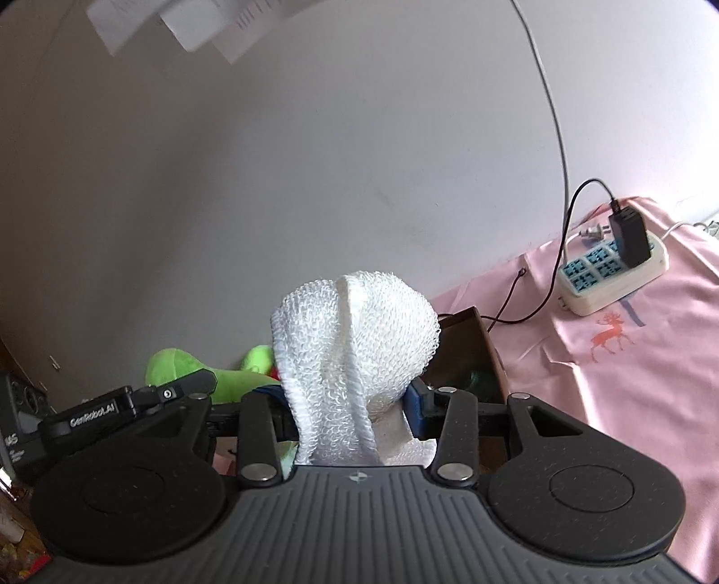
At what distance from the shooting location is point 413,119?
48.3cm

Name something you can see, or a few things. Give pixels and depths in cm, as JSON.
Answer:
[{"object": "box", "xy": [467, 355], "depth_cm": 36.4}, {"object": "charger", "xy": [631, 236], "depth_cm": 28.6}]

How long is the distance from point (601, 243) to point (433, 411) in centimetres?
44.3

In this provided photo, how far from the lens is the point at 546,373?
1.068ft

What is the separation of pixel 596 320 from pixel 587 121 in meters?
0.351

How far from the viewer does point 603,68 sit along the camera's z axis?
0.359 meters

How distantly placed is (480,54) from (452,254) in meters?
0.357

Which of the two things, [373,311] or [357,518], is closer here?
[357,518]

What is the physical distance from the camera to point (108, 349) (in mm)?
900

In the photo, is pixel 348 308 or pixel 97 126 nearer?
pixel 348 308

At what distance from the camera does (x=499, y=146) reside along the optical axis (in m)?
0.478

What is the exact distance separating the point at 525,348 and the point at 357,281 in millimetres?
344

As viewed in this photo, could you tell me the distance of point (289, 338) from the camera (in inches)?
4.06

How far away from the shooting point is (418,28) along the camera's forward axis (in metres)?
0.404

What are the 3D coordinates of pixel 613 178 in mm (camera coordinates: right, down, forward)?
(456, -207, 450)

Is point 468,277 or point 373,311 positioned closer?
point 373,311

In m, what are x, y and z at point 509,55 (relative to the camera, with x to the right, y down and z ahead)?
(0.241, -0.382, 0.396)

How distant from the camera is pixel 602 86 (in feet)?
1.237
